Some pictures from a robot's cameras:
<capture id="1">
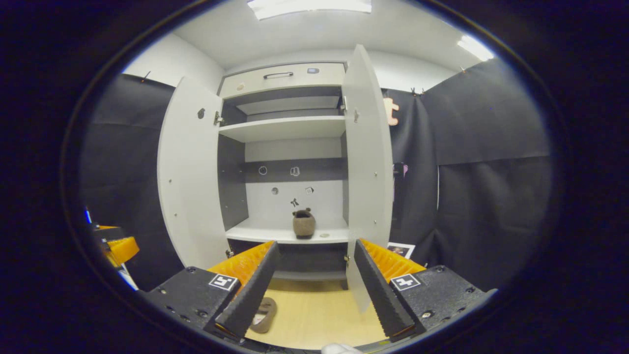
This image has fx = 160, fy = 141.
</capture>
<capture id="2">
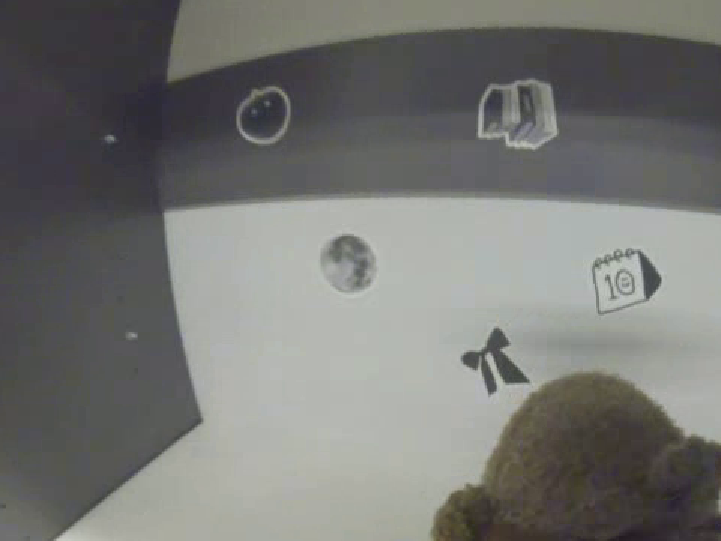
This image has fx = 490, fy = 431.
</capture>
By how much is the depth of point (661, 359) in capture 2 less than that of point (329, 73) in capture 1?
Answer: 8.1 in
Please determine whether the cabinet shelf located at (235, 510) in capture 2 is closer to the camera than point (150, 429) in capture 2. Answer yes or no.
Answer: Yes
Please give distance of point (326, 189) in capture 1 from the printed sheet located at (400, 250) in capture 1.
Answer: 22.3 in
